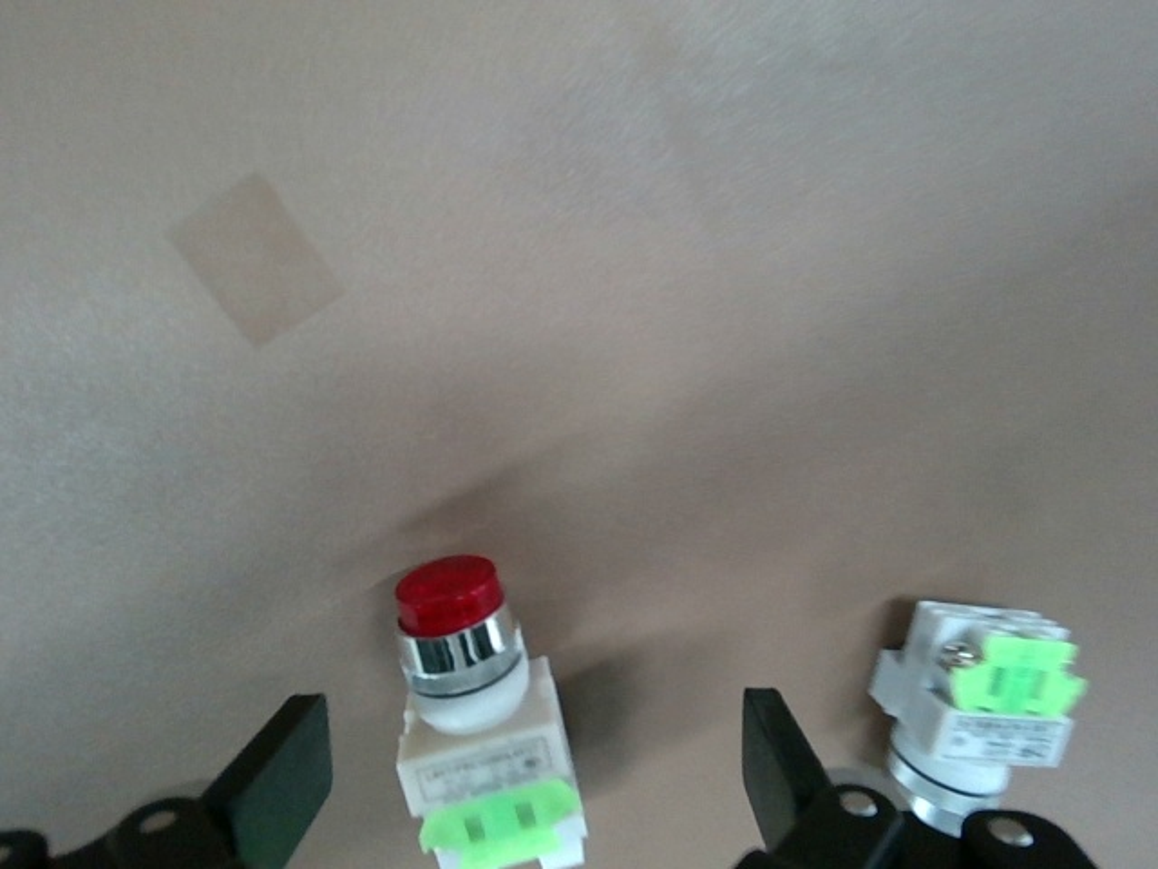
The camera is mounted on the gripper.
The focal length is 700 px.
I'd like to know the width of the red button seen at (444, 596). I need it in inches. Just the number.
0.9
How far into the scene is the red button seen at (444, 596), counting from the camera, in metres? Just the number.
0.150
